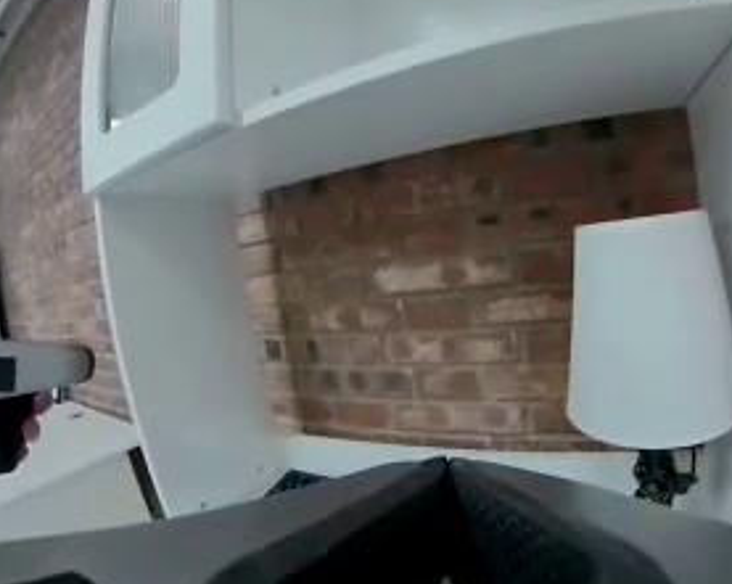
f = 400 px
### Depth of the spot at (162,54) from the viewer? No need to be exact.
Around 38 centimetres.

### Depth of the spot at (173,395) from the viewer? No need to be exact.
Around 58 centimetres.

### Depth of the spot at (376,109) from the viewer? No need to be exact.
Around 34 centimetres.

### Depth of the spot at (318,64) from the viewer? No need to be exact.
Around 44 centimetres.

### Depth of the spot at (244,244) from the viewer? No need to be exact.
Around 80 centimetres.

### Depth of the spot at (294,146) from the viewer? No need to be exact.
Around 43 centimetres.

